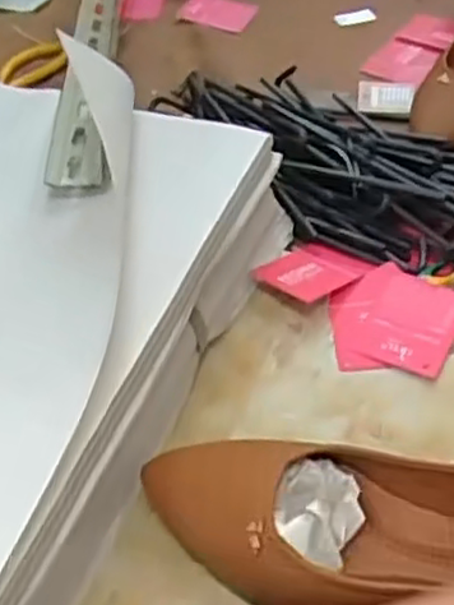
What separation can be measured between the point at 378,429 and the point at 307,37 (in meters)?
0.495

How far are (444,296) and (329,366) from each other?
93mm

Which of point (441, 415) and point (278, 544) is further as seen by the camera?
point (441, 415)

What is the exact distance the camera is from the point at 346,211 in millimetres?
600

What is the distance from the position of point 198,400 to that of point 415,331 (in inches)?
5.61

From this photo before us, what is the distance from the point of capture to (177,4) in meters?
0.891

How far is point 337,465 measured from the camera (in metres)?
0.442

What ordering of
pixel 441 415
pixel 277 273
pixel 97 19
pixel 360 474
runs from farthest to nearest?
1. pixel 97 19
2. pixel 277 273
3. pixel 441 415
4. pixel 360 474

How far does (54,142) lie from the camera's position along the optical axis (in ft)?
1.744

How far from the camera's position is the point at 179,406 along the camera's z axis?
1.636ft

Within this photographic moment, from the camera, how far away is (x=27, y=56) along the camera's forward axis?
788mm

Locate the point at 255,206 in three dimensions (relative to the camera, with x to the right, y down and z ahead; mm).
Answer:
(19, -65, 565)

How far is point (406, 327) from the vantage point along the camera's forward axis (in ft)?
1.741

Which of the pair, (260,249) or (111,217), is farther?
(260,249)

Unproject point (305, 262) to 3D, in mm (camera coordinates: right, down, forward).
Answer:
(54, -28, 574)

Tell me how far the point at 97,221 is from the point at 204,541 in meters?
0.197

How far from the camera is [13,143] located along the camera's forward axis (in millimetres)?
535

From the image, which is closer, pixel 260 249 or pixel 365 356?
pixel 365 356

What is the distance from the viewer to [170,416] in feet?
1.615

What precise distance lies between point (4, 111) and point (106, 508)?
0.276 meters

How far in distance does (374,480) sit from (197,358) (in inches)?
5.39

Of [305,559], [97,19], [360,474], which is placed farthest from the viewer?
[97,19]

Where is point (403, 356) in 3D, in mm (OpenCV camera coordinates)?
(108, 33, 517)
